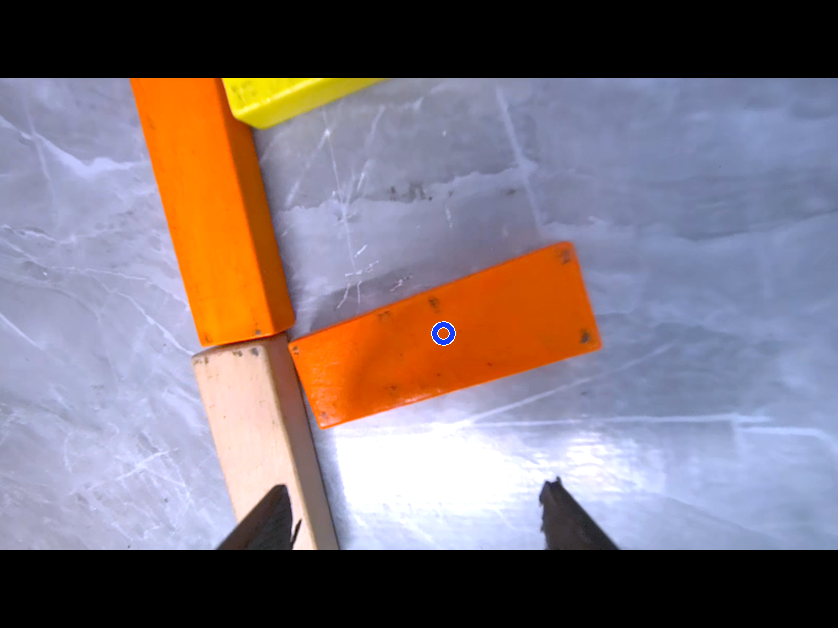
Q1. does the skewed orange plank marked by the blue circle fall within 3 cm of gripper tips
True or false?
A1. false

